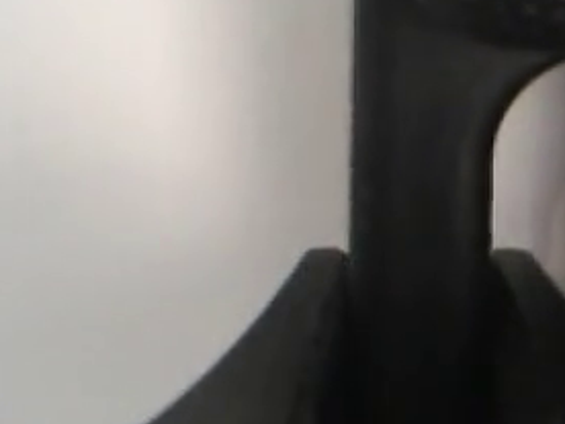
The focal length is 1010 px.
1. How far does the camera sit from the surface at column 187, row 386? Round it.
15 centimeters
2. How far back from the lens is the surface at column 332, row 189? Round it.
13 centimeters
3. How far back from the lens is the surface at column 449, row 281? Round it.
9 centimeters
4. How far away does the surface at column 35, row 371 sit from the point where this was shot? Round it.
15 centimeters
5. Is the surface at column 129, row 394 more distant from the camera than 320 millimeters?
no
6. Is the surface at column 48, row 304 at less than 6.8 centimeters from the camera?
no
